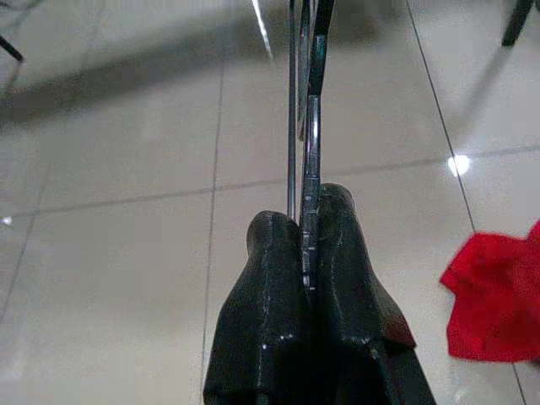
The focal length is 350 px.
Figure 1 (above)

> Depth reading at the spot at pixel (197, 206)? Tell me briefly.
About 84.1 cm from the camera.
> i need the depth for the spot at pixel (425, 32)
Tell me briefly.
About 89.0 cm.
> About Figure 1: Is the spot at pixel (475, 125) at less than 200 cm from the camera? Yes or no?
Yes
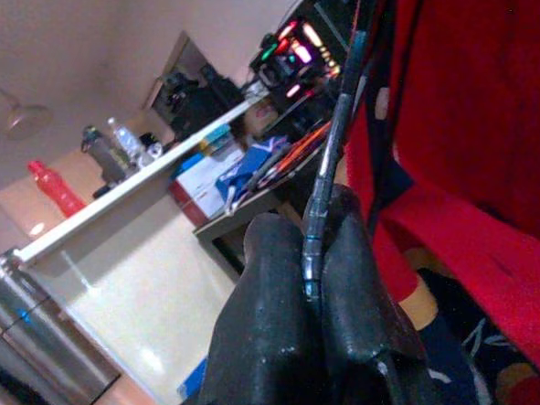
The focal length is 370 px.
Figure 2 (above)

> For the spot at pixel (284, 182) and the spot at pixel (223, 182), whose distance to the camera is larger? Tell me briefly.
Probably the spot at pixel (223, 182).
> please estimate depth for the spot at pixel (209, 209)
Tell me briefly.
Maybe 143.1 cm.
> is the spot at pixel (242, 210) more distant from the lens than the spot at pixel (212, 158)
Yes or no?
No
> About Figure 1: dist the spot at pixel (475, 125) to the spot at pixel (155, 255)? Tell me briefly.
Somewhere around 79.0 cm.
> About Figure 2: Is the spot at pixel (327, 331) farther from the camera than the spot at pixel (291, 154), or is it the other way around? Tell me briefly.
The spot at pixel (291, 154) is further away.
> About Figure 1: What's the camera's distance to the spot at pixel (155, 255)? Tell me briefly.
I'd say 81.2 cm.
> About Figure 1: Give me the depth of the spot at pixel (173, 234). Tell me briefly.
Its depth is about 82.4 cm.
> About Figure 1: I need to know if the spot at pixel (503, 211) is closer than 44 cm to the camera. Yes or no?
No
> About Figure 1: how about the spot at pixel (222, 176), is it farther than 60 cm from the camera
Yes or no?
Yes
